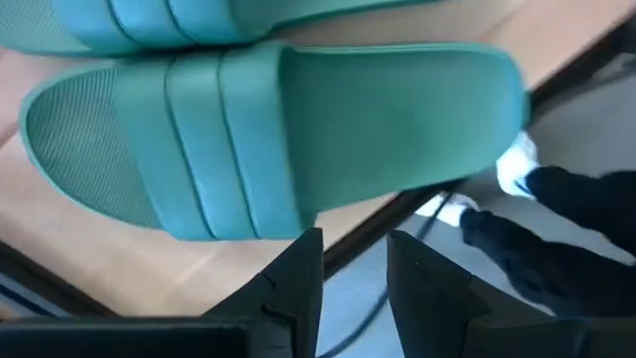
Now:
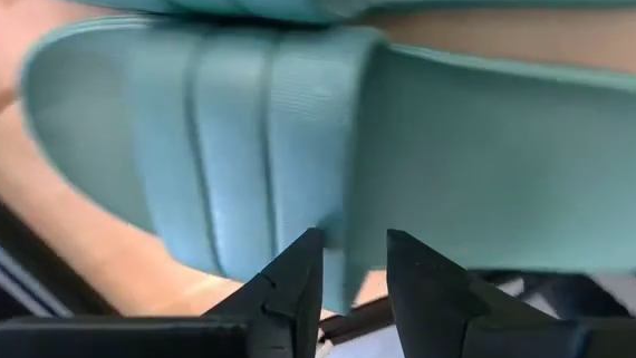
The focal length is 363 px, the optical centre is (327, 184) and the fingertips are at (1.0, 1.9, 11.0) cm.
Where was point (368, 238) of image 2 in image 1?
[313, 186]
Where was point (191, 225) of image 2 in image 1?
[184, 204]
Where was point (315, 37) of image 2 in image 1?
[245, 51]
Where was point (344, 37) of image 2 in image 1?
[263, 48]
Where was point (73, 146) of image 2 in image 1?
[72, 168]
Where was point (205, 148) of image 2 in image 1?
[185, 145]
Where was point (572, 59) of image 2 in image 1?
[413, 39]
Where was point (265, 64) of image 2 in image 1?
[217, 75]
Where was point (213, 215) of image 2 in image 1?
[199, 192]
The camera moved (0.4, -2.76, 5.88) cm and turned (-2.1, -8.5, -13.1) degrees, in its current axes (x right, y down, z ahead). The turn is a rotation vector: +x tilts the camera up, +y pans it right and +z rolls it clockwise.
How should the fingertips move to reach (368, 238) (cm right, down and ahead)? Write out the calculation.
Same point in image 1: (313, 186)
Lens distortion: small
Without the rotation = (313, 186) rotated by (2.1, 8.5, 13.1) degrees = (368, 176)
Shift in y = 176 - 238 = -62 px
Pixels from centre = 176 - 184 = -8 px
Depth = (focal length × move down - pixels from centre × move ahead) / shift = (363 × (-2.76) - (-8) × 5.88) / (-62) = (-1001.88 - (-47.04)) / (-62) = -954.84 / (-62) = 15.4 cm
Right of the camera = (x - centre x) × depth / focal length = (368 - 327) × 15.4 / 363 = 1.7 cm
Down from the camera = (y - centre y) × depth / focal length = (238 - 184) × 15.4 / 363 = 2.3 cm
Offset = (right, down, depth) - fingertips = (1.7, 2.3, 15.4) - (1.0, 1.9, 11.0) = (0.7, 0.4, 4.4) cm
Between the fingers? no
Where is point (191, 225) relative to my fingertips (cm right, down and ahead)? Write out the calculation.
Same point in image 1: (184, 204)
Lens distortion: small
Without the rotation = (184, 204) rotated by (2.1, 8.5, 13.1) degrees = (243, 165)
Shift in y = 165 - 225 = -60 px
Pixels from centre = 165 - 184 = -19 px
Depth = (focal length × move down - pixels from centre × move ahead) / shift = (363 × (-2.76) - (-19) × 5.88) / (-60) = (-1001.88 - (-111.72)) / (-60) = -890.16 / (-60) = 14.8 cm
Right of the camera = (x - centre x) × depth / focal length = (191 - 327) × 14.8 / 363 = -5.5 cm
Down from the camera = (y - centre y) × depth / focal length = (225 - 184) × 14.8 / 363 = 1.7 cm
Offset = (right, down, depth) - fingertips = (-5.5, 1.7, 14.8) - (1.0, 1.9, 11.0) = (-6.5, -0.2, 3.8) cm
Between the fingers? no
